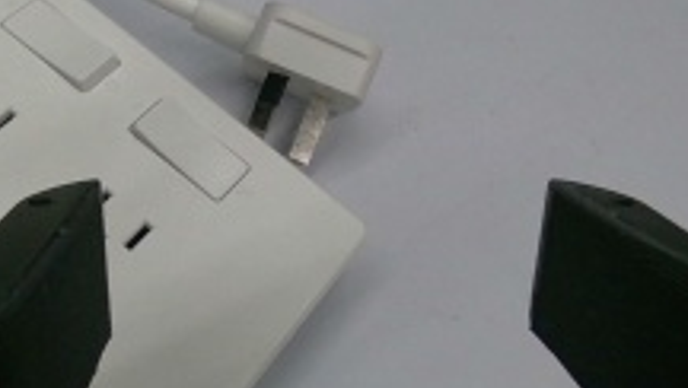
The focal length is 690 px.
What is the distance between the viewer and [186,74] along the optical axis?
0.688ft

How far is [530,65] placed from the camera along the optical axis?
0.828 ft

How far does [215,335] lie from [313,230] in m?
0.04

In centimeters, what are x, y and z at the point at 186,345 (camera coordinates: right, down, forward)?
(-3.6, 3.4, 15.2)

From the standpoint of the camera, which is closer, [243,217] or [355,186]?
[243,217]

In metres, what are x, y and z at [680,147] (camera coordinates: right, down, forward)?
(0.118, -0.016, 0.258)

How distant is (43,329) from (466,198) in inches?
6.41

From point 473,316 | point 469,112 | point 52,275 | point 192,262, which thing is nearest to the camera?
point 52,275

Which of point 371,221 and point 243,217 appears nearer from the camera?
point 243,217

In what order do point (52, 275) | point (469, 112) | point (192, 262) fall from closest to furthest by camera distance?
point (52, 275)
point (192, 262)
point (469, 112)

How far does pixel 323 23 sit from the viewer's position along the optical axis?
186mm

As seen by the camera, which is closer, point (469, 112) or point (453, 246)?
point (453, 246)

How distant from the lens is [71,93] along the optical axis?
0.17 meters

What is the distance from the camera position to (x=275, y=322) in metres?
0.16

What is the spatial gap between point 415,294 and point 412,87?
0.233 feet

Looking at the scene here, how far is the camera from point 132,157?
167 mm

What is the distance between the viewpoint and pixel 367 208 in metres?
0.21

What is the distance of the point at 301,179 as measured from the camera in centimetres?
17.8

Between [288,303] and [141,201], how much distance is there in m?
0.04

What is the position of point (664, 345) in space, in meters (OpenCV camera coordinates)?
(0.037, 0.018, 0.084)

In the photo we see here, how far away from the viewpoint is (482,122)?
0.23 m

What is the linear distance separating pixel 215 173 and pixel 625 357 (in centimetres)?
10.9

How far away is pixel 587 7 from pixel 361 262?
0.14 meters
